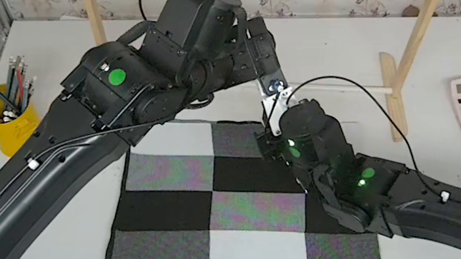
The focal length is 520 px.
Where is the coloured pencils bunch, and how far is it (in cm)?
(13, 103), 95.7 cm
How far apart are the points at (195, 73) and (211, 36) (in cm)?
4.2
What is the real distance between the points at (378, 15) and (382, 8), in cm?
1.8
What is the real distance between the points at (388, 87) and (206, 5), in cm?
72.5
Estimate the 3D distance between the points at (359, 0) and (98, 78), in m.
0.92
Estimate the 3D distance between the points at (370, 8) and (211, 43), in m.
0.86
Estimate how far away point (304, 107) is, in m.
0.63
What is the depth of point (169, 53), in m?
0.48
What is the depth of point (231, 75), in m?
0.59
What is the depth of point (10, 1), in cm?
123.6
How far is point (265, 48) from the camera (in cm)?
59.5
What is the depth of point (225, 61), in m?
0.57
